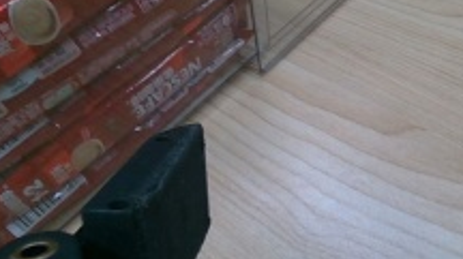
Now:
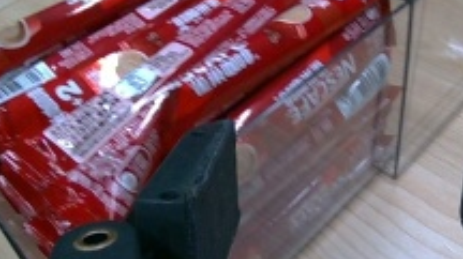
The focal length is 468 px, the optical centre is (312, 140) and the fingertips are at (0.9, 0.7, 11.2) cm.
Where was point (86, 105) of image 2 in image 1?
out of view
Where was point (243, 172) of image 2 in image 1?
[43, 30]
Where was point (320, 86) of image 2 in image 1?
out of view
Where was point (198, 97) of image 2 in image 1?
out of view
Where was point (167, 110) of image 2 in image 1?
out of view
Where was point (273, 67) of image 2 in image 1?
out of view
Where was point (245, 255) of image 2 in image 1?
[79, 137]
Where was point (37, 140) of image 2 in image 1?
out of view
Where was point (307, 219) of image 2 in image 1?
[156, 106]
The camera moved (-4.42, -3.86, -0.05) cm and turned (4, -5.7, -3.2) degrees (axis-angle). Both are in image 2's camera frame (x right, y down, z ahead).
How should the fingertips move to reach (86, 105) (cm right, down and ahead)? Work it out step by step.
In image 1: out of view, so can't triangulate
Estimated depth ≈ 14.4 cm
Right of the camera = (x − centre x) × depth ÷ focal length = (86 − 312) × 14.4 ÷ 468 = -7.0 cm
Down from the camera = (y − centre y) × depth ÷ focal length = (105 − 140) × 14.4 ÷ 468 = -1.1 cm
From the fingertips = (right, down, depth) − fingertips = (-7.0, -1.1, 14.4) − (0.9, 0.7, 11.2) = (-7.9, -1.8, 3.2) cm
Between the fingers? no
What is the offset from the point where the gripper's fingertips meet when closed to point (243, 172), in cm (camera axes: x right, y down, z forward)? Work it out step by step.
In image 1: (43, 30)
Lens distortion: small
Without the rotation = (43, 30) rotated by (-4, 5.7, 3.2) degrees = (110, 56)
Disparity in x = 110 − 243 = -133 px
Pixels from centre = 110 − 312 = -202 px
Depth = (focal length × move right − pixels from centre × move ahead) ÷ disparity = (468 × (-4.42) − (-202) × (-0.05)) ÷ (-133) = (-2068.56 − 10.1) ÷ (-133) = -2078.66 ÷ (-133) = 15.6 cm
Right of the camera = (x − centre x) × depth ÷ focal length = (243 − 312) × 15.6 ÷ 468 = -2.3 cm
Down from the camera = (y − centre y) × depth ÷ focal length = (172 − 140) × 15.6 ÷ 468 = 1.1 cm
From the fingertips = (right, down, depth) − fingertips = (-2.3, 1.1, 15.6) − (0.9, 0.7, 11.2) = (-3.2, 0.4, 4.4) cm
Between the fingers? no
